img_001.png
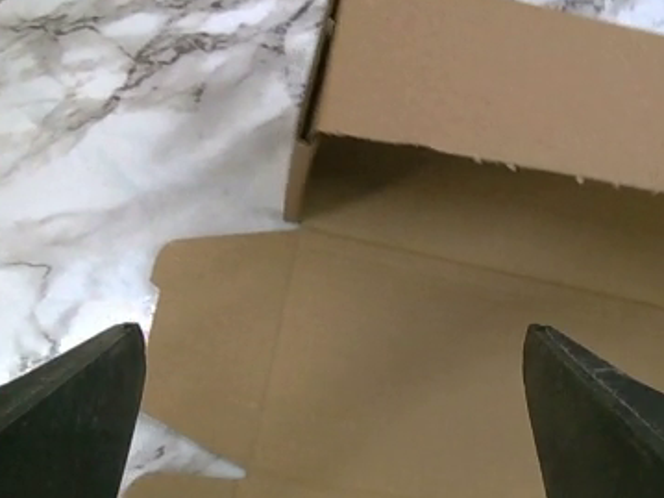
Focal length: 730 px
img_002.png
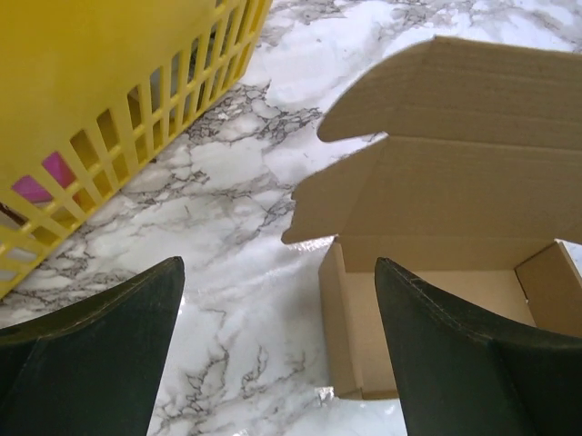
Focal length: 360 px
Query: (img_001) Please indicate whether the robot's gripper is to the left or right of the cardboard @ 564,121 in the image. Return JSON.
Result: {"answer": "left"}
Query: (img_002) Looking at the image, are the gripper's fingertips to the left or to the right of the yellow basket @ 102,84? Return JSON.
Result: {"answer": "right"}
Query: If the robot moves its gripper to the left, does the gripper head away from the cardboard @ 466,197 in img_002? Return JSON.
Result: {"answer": true}
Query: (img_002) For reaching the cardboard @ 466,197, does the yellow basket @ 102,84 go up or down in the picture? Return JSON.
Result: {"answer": "down"}
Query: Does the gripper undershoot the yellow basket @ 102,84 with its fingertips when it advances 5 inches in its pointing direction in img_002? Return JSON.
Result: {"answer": false}
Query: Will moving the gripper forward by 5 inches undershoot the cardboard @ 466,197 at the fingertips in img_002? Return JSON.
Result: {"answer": false}
